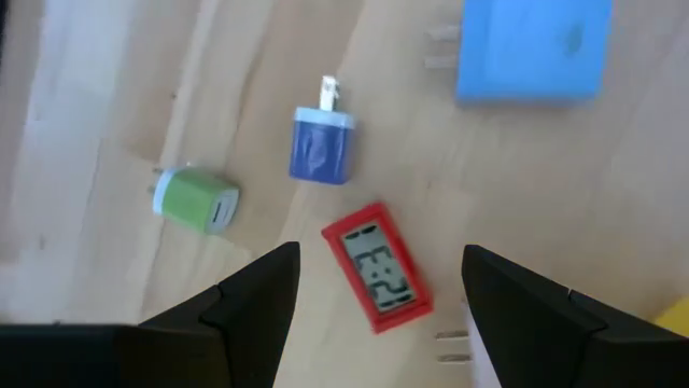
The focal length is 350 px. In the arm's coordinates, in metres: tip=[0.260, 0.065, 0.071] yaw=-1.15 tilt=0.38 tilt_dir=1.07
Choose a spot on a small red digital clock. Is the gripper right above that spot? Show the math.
Small red digital clock: pixel (364, 238)
Spot straight below the gripper: (402, 225)
Offset right in the image ≈ -0.018 m
Offset up in the image ≈ -0.006 m
Image right, in the arm's axes = (cos(yaw), sin(yaw)) = (cos(-1.15), sin(-1.15)) = (0.408, -0.913)
Image up, in the arm's axes = (-sin(yaw), cos(yaw)) = (0.913, 0.408)
Move = offset right * image right + offset up * image up = -0.018 * (0.408, -0.913) + (-0.006) * (0.913, 0.408) = (-0.013, 0.014) m
Target = tip + move = (0.260, 0.065) + (-0.013, 0.014) = (0.247, 0.079) m
Length of the move = sqrt((-0.013)^2 + 0.014^2) = 0.019 m
Lined up (within 0.02 m)? 0.019 < 0.02, so yes
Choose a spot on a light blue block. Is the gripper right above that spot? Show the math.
Light blue block: pixel (534, 41)
Spot straight below the gripper: (402, 225)
Offset right in the image ≈ 0.057 m
Offset up in the image ≈ 0.082 m
Image right, in the arm's axes = (cos(yaw), sin(yaw)) = (cos(-1.15), sin(-1.15)) = (0.408, -0.913)
Image up, in the arm's axes = (-sin(yaw), cos(yaw)) = (0.913, 0.408)
Move = offset right * image right + offset up * image up = 0.057 * (0.408, -0.913) + 0.082 * (0.913, 0.408) = (0.098, -0.019) m
Target = tip + move = (0.260, 0.065) + (0.098, -0.019) = (0.358, 0.046) m
Length of the move = sqrt(0.098^2 + (-0.019)^2) = 0.100 m
Lined up (within 0.02 m)? 0.100 >= 0.02, so no
